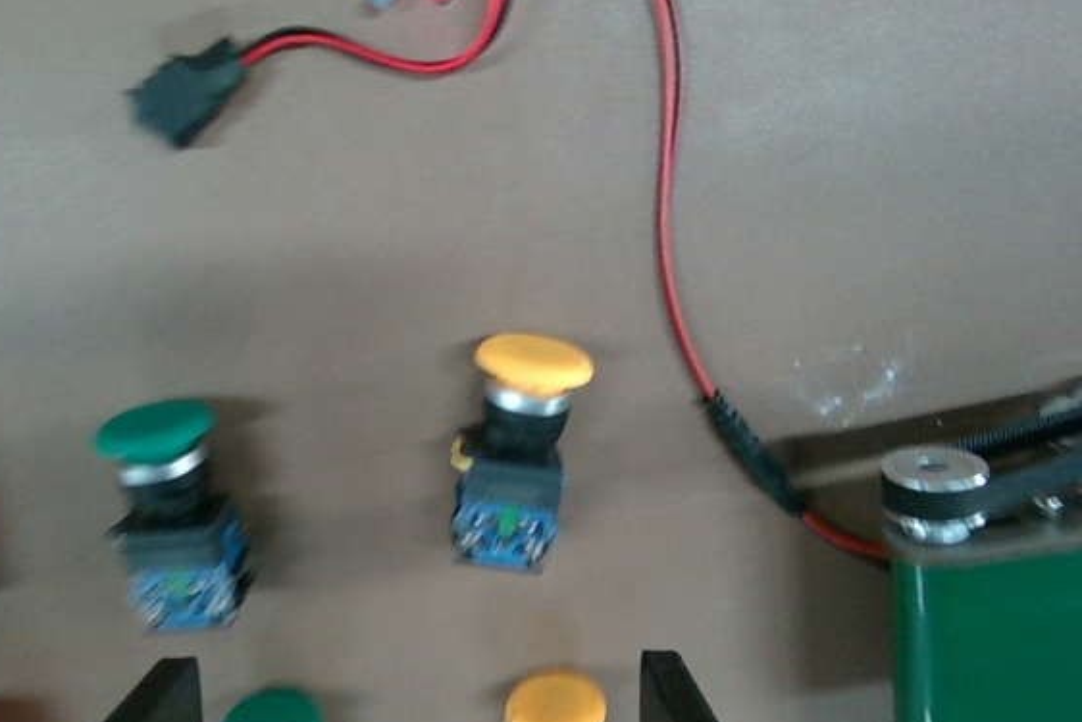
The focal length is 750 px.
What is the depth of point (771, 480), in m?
0.276
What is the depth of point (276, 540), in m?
0.288
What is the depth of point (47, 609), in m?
0.296
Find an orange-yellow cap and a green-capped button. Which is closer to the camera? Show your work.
Orange-yellow cap: at (557, 707), depth ≈ 28.8 cm
Green-capped button: at (151, 434), depth ≈ 24.7 cm
Depths: 24.7 < 28.8
Closer to the camera: green-capped button
